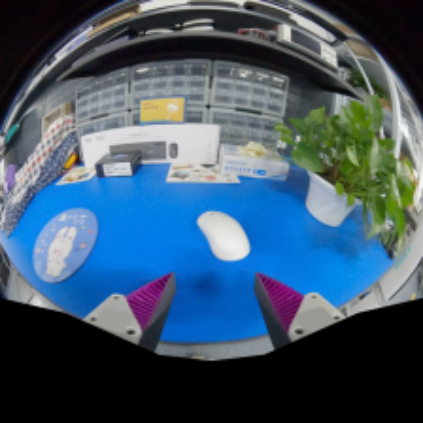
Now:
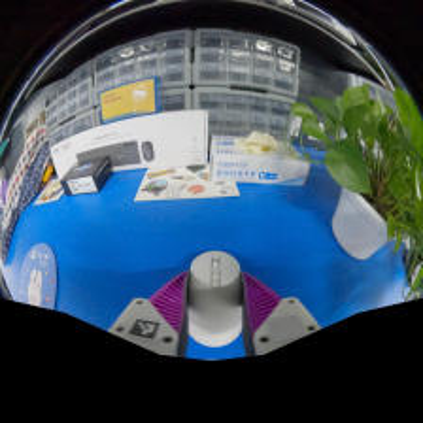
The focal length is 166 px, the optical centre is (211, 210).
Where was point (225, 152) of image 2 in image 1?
[231, 154]
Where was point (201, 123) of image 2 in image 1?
[214, 134]
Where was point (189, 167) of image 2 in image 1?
[203, 165]
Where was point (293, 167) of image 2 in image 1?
[277, 166]
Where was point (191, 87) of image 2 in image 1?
[208, 107]
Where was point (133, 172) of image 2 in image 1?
[158, 166]
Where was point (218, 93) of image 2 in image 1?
[226, 113]
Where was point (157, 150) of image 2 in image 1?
[180, 150]
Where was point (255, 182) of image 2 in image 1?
[251, 176]
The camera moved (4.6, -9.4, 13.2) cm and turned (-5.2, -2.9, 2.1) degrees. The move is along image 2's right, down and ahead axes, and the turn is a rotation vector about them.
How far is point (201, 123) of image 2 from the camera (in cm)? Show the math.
Match in image 1: (214, 134)
Lens distortion: too large to triangulate
Depth: about 32.6 cm
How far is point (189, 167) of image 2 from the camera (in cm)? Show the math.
Match in image 1: (203, 165)
Lens distortion: small
Without the rotation = (203, 165) rotated by (5.2, 2.9, -2.1) degrees = (209, 149)
Parallax in x = 209 - 189 = 20 px
Pixels from centre = 209 - 211 = -2 px
Depth = (focal length * move right - pixels from centre * move ahead) / parallax = (166 * 4.6 - (-2) * 13.2) / 20 = (763.6 - (-26.4)) / 20 = 790 / 20 = 39.5 cm
